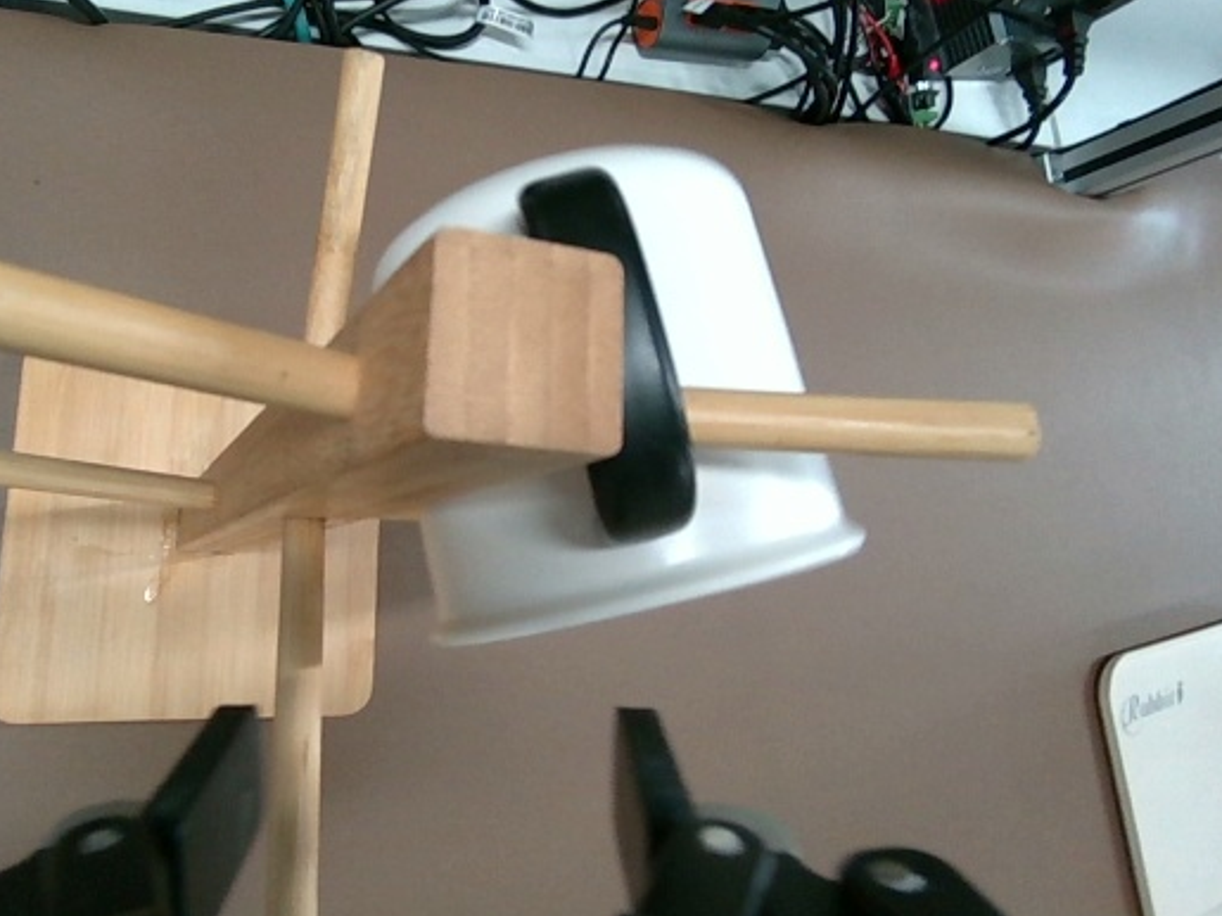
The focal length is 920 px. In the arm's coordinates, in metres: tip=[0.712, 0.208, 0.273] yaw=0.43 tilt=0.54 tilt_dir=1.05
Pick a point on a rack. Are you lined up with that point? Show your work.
Rack: at (487, 364)
Where the gripper would land: (205, 698)
Error right in the image ≈ -0.021 m, ignoring height (the point only appears right of the landing spot because of the viewpoint)
Error up in the image ≈ 0.056 m
Image right, in the arm's axes = (cos(yaw), sin(yaw)) = (cos(0.43), sin(0.43)) = (0.909, 0.417)
Image up, in the arm's axes = (-sin(yaw), cos(yaw)) = (-0.417, 0.909)
Move = error right * image right + error up * image up = -0.021 * (0.909, 0.417) + 0.056 * (-0.417, 0.909) = (-0.042, 0.042) m
New position = tip + move = (0.712, 0.208) + (-0.042, 0.042) = (0.670, 0.250) m
Distance to move = sqrt((-0.042)^2 + 0.042^2) = 0.059 m
Lined up (within 0.02 m)? 0.059 >= 0.02, so no
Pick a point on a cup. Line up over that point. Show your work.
Cup: at (736, 293)
Where the gripper would land: (205, 698)
Error right in the image ≈ 0.049 m
Error up in the image ≈ 0.088 m
Image right, in the arm's axes = (cos(yaw), sin(yaw)) = (cos(0.43), sin(0.43)) = (0.909, 0.417)
Image up, in the arm's axes = (-sin(yaw), cos(yaw)) = (-0.417, 0.909)
Move = error right * image right + error up * image up = 0.049 * (0.909, 0.417) + 0.088 * (-0.417, 0.909) = (0.008, 0.100) m
New position = tip + move = (0.712, 0.208) + (0.008, 0.100) = (0.720, 0.308) m
Distance to move = sqrt(0.008^2 + 0.100^2) = 0.100 m
Lined up to begin with (within 0.02 m)? 0.100 >= 0.02, so no
